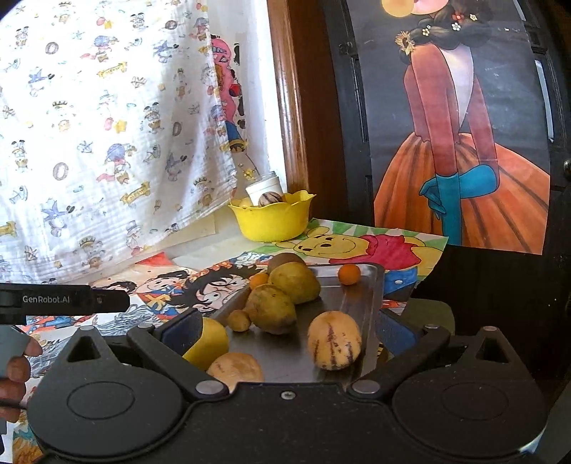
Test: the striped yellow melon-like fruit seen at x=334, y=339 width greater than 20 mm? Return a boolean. true
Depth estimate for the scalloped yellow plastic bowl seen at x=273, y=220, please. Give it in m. It's 0.580 m away.
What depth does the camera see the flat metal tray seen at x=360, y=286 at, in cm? Its depth is about 36.2 cm.
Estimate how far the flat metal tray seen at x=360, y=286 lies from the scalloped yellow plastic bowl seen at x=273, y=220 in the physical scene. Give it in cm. My estimate is 28.0 cm.
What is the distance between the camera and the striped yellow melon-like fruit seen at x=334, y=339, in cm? 20.5 cm.
